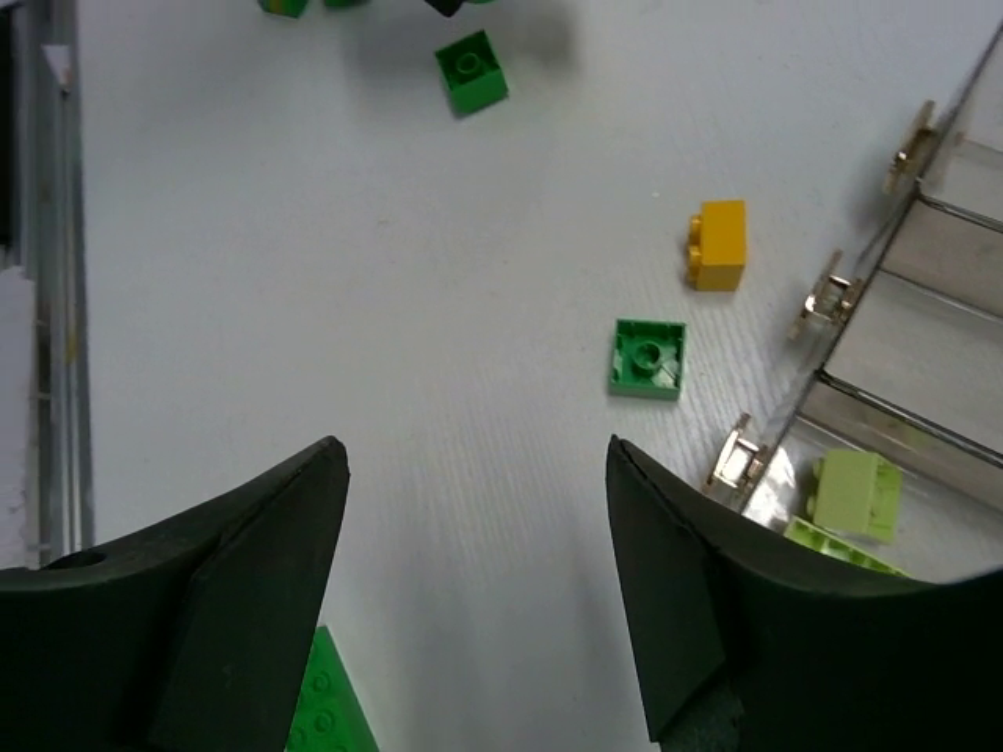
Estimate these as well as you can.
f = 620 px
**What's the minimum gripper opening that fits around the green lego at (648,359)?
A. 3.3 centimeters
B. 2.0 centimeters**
A

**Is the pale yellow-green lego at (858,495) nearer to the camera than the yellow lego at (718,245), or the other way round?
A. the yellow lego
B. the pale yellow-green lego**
B

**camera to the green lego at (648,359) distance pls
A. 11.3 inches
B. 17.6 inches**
A

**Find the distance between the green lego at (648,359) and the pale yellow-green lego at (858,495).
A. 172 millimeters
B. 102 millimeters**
B

